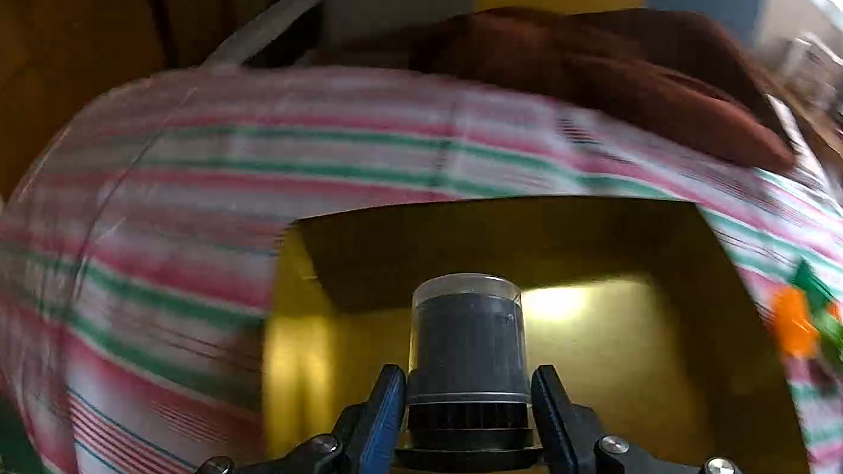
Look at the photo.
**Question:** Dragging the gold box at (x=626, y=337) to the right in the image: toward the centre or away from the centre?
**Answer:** Away from the centre

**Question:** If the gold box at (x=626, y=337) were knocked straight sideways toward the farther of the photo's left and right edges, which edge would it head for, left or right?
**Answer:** Left

